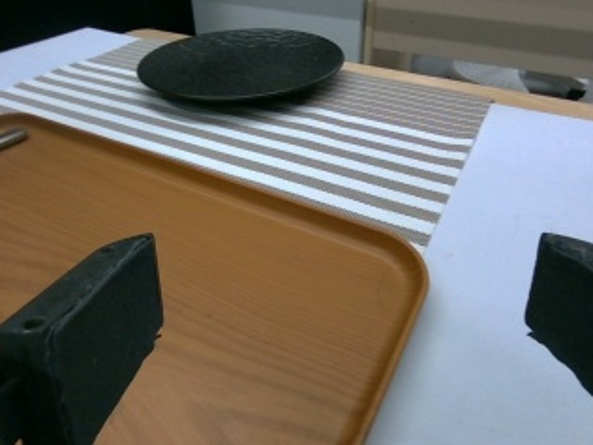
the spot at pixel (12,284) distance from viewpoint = 8 inches
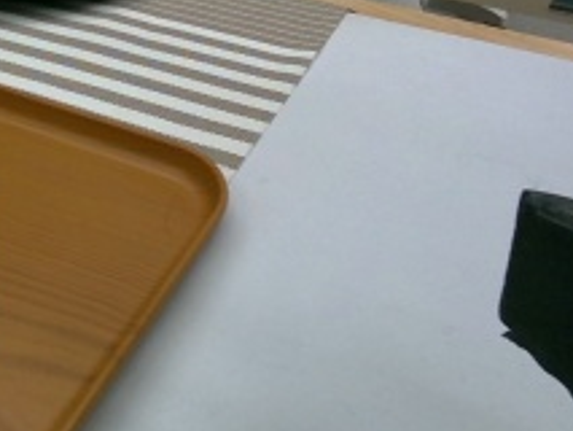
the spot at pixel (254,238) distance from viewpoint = 9 inches
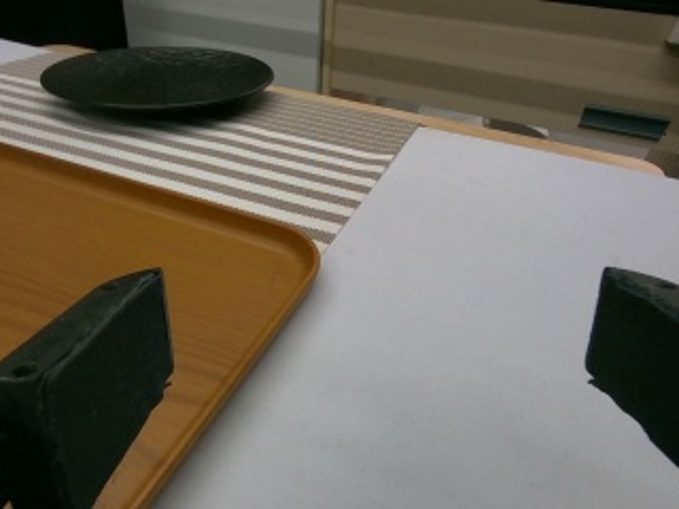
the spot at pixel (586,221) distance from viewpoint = 12 inches
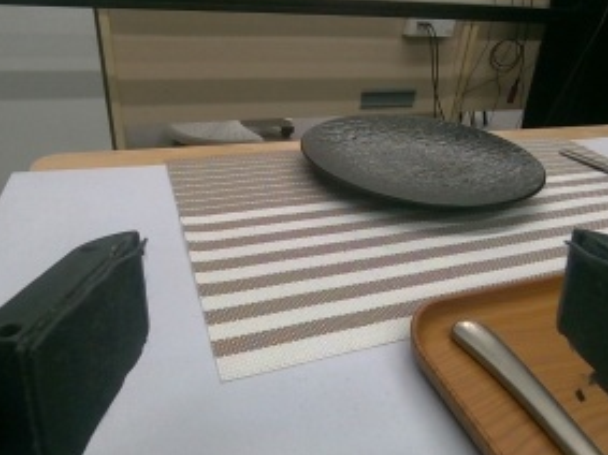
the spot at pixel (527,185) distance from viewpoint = 14 inches
